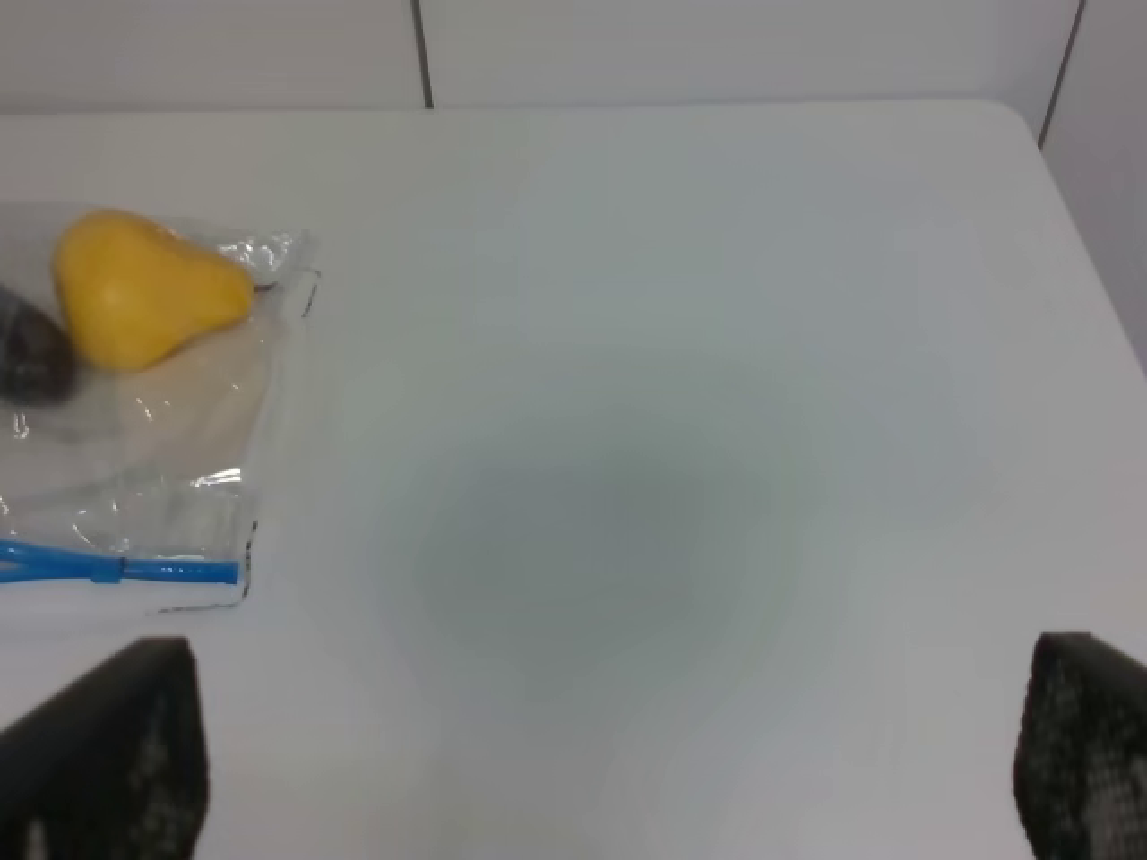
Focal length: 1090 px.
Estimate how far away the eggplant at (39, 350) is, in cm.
52.2
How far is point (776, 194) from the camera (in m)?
0.620
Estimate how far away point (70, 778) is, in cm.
9.1
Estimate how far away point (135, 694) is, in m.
0.102
